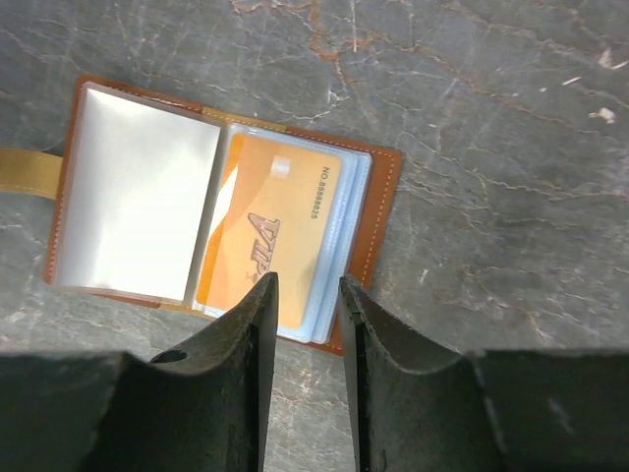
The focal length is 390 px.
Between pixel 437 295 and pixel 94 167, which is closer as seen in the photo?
pixel 94 167

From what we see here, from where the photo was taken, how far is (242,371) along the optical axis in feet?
0.224

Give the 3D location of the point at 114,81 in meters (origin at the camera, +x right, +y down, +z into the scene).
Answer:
(-0.102, -0.080, 0.195)

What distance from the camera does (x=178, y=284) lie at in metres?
0.192

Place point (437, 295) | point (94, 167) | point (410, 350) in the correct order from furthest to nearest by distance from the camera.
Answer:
point (437, 295), point (94, 167), point (410, 350)

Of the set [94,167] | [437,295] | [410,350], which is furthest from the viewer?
[437,295]

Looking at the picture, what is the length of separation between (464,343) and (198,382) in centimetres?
17.9

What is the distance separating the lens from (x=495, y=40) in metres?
0.180

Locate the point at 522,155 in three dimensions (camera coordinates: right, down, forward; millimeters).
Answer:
(101, -39, 184)

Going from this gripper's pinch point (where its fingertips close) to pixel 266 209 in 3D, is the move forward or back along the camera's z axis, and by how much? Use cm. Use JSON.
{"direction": "forward", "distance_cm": 3.5}

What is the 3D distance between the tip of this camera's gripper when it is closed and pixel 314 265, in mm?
37

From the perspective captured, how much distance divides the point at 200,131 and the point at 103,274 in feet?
0.273

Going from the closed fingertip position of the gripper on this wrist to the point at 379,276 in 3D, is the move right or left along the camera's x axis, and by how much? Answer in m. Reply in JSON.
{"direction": "right", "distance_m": 0.036}

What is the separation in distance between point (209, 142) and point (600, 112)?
186mm

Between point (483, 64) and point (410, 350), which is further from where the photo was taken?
point (483, 64)

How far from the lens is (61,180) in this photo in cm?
17.4

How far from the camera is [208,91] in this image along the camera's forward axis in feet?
0.632

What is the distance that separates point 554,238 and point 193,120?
18.4 centimetres

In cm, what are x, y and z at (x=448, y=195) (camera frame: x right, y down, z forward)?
(6.7, -2.1, 18.8)

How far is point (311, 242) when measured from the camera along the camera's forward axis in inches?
7.29

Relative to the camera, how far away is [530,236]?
18.7 centimetres

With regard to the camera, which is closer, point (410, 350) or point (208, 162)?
point (410, 350)

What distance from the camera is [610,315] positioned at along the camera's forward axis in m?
0.187

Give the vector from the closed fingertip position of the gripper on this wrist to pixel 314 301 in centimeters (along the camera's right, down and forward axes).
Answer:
(0.3, 1.4, 3.9)

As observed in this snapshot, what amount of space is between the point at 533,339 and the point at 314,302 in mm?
112

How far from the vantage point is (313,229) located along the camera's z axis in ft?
0.605

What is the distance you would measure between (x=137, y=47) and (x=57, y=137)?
6.3 centimetres
